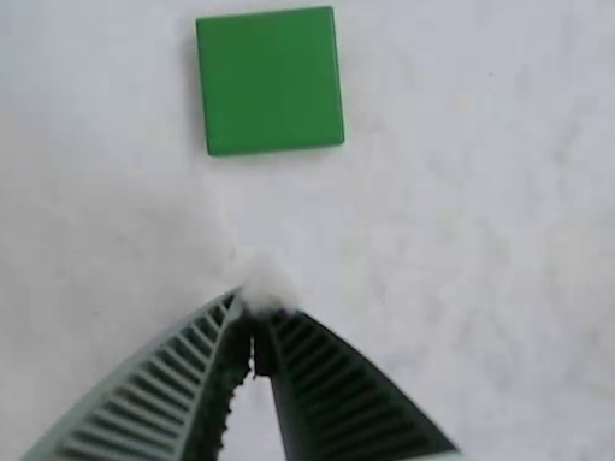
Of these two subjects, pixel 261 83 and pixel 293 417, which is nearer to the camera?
pixel 293 417

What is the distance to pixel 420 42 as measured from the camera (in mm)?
146

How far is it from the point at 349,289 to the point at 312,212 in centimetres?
2.3

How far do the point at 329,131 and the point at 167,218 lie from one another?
5.0 centimetres

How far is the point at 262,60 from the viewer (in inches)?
5.28

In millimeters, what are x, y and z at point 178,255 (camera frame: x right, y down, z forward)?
(-35, 7, 146)

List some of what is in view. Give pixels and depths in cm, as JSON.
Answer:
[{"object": "green square", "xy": [271, 80], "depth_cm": 13.4}]

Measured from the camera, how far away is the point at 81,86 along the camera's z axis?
14.5 centimetres

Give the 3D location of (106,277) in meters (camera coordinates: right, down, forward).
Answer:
(-0.055, 0.013, 0.146)

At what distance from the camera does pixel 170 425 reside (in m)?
0.09

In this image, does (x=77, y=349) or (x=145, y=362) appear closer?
(x=145, y=362)

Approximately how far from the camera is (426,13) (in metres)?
0.15

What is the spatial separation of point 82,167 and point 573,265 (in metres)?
0.13

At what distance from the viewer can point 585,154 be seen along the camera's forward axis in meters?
0.15

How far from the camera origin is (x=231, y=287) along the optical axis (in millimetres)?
147

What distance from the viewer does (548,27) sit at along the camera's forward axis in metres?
0.15

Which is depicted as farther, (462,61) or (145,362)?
(462,61)

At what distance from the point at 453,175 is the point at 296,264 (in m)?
0.05
